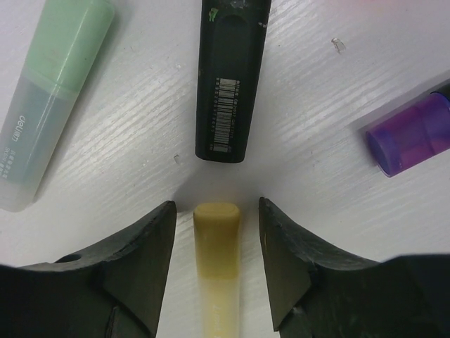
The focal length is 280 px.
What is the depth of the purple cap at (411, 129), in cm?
12.4
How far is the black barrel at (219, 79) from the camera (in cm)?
12.1
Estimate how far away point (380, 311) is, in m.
0.04
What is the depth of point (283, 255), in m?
0.08
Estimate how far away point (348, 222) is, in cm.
14.8
